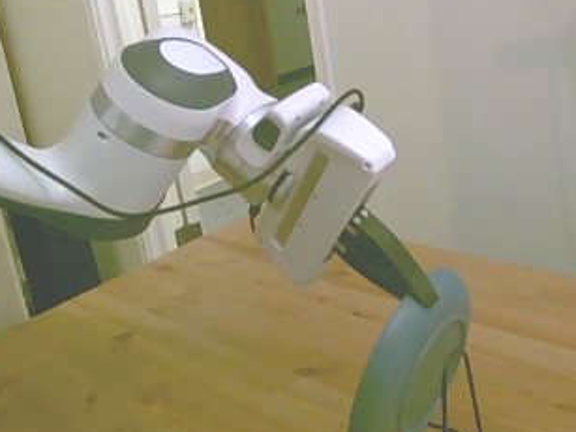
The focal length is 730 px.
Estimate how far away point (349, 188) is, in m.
0.604
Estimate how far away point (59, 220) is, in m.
0.588
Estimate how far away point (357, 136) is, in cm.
59.1
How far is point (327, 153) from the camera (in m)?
0.602
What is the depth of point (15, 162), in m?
0.560
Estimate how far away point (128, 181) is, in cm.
58.6
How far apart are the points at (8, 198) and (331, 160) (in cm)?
24.8
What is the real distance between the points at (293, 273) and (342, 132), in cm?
18.5
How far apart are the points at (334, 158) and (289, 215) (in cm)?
10.1
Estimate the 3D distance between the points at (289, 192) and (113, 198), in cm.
15.1
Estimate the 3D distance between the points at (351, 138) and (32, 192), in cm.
24.9
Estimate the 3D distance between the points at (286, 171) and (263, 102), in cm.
6.7
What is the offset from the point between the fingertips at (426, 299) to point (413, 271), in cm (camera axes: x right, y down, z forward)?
-1.2, -2.5, -0.2
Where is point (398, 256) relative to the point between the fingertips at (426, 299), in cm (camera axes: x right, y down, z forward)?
-2.4, -3.8, -0.2
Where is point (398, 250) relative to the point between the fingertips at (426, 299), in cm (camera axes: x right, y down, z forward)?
-2.4, -4.2, 0.2
